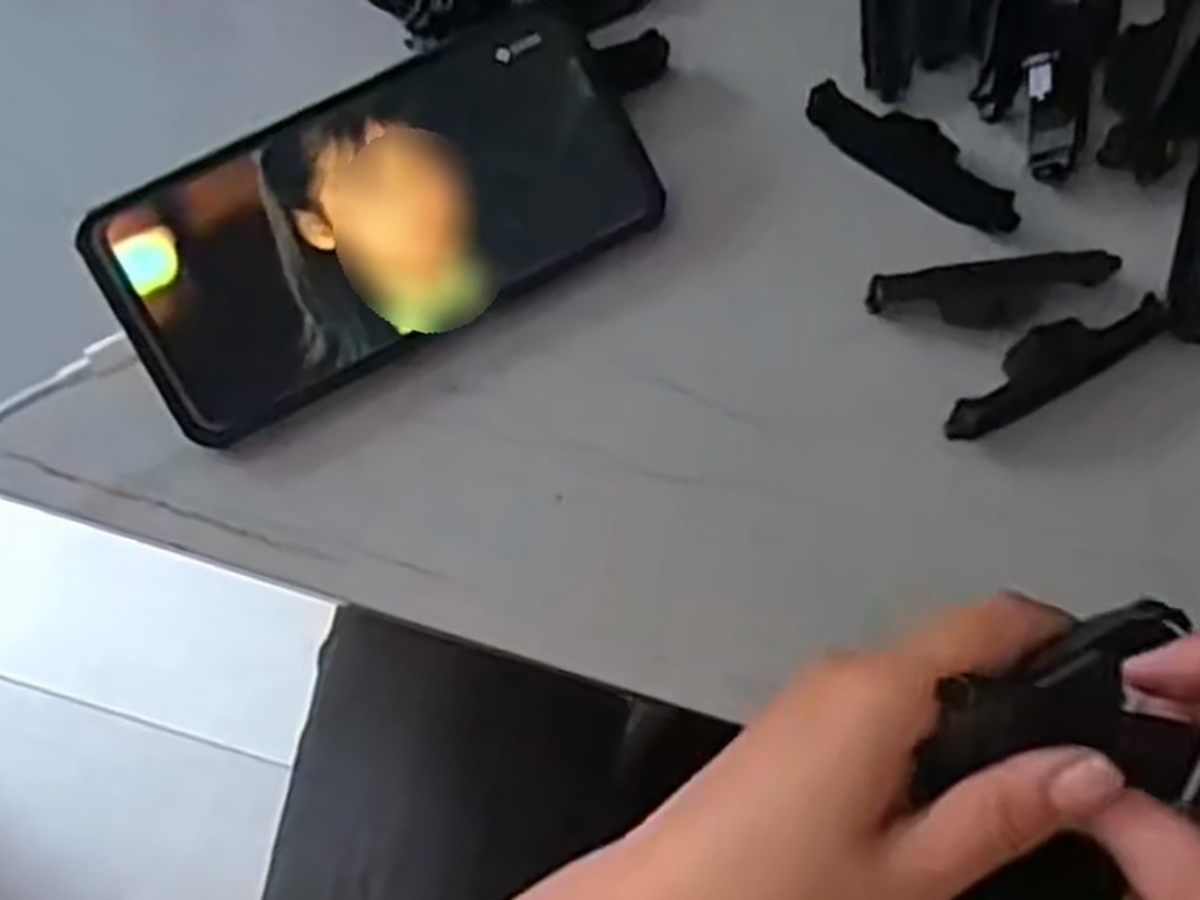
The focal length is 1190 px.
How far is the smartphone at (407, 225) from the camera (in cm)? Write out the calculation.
Edges: (130, 343), (618, 99)
Real span across the line of sight ≈ 17.2 cm
Span in the image = √((618 - 130)² + (343 - 99)²) = 546 px
Depth = focal length × real span / span in the image = 1190 × 17.2 / 546 = 37.5 cm
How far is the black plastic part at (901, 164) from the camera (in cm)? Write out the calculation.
Edges: (810, 90), (1019, 220)
Real span across the line of sight ≈ 8.2 cm
Span in the image = √((1019 - 810)² + (220 - 90)²) = 246 px
Depth = focal length × real span / span in the image = 1190 × 8.2 / 246 = 39.7 cm
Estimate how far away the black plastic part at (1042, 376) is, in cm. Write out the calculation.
Edges: (943, 428), (1164, 303)
Real span across the line of sight ≈ 8.0 cm
Span in the image = √((1164 - 943)² + (428 - 303)²) = 254 px
Depth = focal length × real span / span in the image = 1190 × 8.0 / 254 = 37.5 cm
